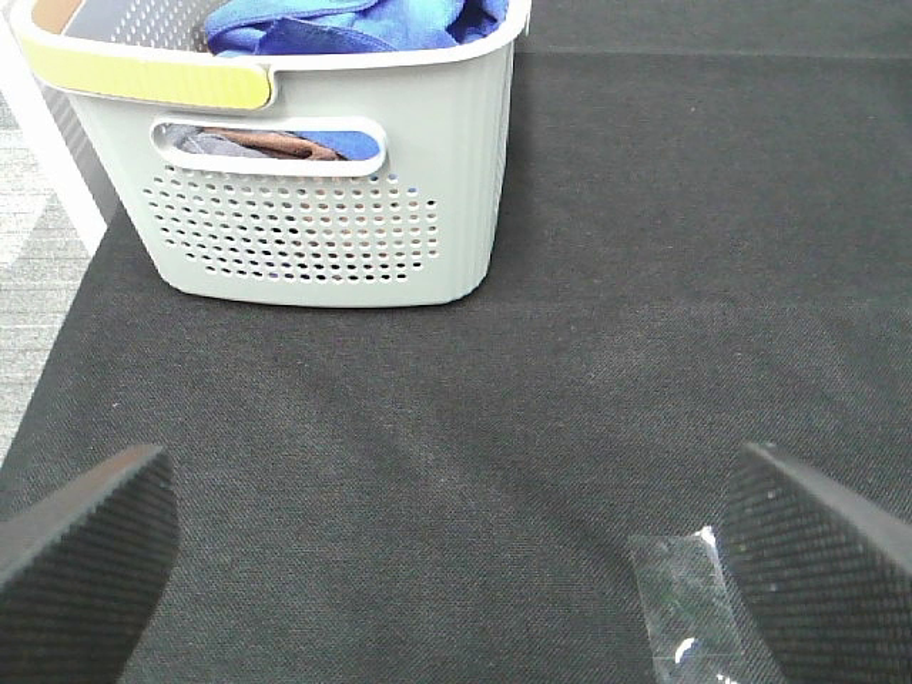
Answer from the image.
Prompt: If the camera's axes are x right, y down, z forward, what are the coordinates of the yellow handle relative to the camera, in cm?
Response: [-15.8, -11.3, 33.3]

